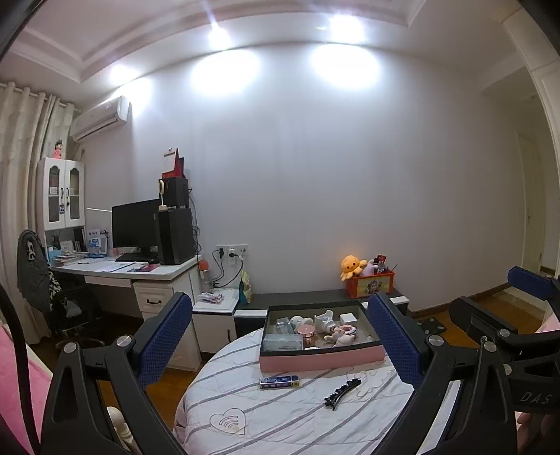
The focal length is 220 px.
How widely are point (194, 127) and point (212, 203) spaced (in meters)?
0.651

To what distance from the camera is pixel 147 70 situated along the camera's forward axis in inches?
57.95

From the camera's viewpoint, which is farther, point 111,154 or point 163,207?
point 111,154

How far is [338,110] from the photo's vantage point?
151.2 cm

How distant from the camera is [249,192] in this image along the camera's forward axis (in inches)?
61.76

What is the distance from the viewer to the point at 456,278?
157.4 centimetres

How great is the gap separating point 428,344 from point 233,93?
6.224ft

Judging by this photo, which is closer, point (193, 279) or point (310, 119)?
point (193, 279)

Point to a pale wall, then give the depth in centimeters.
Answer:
(337,174), 154.5 centimeters

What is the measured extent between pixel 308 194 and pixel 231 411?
1425mm

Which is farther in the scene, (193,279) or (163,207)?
(193,279)

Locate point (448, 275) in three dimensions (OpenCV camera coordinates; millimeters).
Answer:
(1551, 434, 1574)

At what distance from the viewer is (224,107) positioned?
5.034 feet

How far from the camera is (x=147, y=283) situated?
1.086m

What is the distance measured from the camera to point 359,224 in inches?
61.64

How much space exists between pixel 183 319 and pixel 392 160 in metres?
1.801

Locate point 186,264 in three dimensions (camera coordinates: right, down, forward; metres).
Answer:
(-0.597, 0.236, 1.313)

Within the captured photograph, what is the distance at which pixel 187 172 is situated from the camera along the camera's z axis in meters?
1.574
